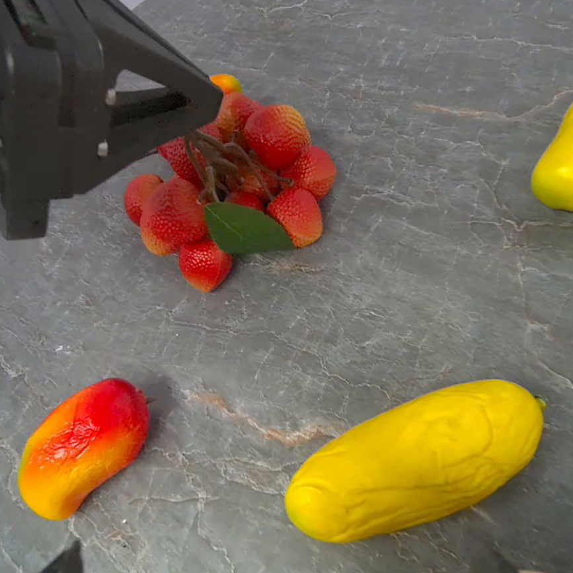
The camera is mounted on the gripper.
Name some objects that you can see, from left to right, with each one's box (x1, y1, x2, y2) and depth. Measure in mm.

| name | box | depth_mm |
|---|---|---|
| red and yellow mango | [19, 378, 149, 520] | 239 |
| red lychee bunch | [124, 75, 337, 292] | 292 |
| yellow papaya | [285, 380, 544, 543] | 189 |

